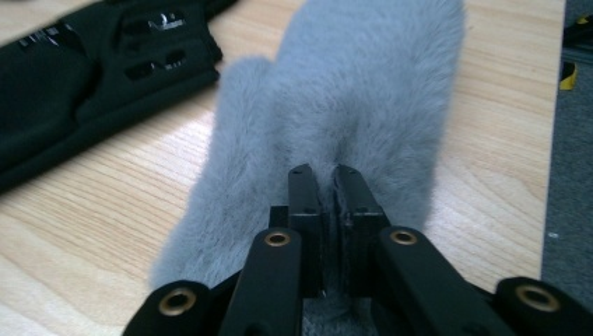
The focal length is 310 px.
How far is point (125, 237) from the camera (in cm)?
12.7
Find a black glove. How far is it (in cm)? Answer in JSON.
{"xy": [90, 77], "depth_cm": 14.7}
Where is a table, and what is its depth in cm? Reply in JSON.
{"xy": [105, 210], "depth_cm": 13.3}
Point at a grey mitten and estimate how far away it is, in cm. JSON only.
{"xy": [350, 105], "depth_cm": 12.4}
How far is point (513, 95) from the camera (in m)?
0.146
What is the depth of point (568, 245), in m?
0.773
